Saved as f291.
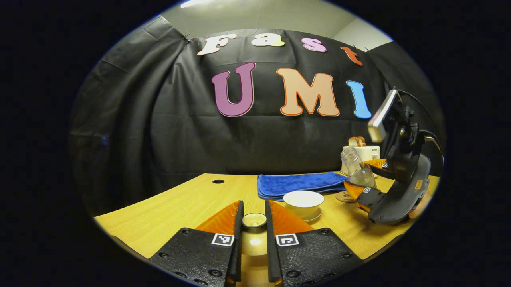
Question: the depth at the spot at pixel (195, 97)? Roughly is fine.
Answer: About 63 cm.

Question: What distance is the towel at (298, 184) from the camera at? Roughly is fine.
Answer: About 39 cm.

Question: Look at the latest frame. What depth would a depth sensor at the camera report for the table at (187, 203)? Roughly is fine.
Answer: About 28 cm.

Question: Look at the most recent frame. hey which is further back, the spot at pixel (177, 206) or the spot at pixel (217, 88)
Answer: The spot at pixel (217, 88).

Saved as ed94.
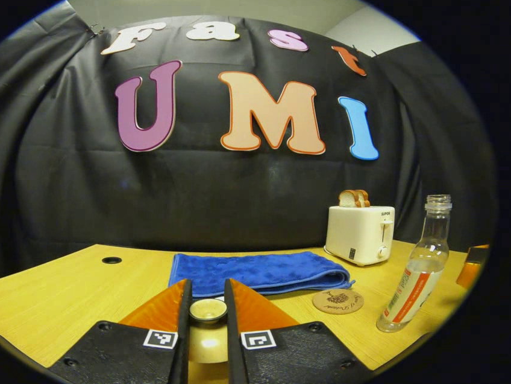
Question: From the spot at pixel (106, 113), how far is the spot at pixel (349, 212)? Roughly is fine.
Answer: About 81 cm.

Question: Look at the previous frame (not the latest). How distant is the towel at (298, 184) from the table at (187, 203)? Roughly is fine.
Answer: About 34 cm.

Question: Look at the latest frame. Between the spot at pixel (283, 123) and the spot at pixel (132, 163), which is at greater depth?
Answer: The spot at pixel (283, 123).

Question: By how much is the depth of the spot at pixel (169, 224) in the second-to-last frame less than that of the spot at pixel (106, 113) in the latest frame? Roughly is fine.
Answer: 28 cm.

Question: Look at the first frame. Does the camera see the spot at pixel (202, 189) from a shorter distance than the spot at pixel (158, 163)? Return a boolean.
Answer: True

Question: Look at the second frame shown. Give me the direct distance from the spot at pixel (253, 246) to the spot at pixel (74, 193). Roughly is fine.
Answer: About 61 cm.

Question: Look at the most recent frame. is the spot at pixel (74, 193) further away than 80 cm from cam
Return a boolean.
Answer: False

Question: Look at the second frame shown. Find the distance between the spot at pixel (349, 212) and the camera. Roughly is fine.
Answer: About 47 cm.

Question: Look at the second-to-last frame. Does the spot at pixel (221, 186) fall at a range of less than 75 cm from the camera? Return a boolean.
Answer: True

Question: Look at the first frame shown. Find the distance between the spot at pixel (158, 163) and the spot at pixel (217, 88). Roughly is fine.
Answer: About 55 cm.

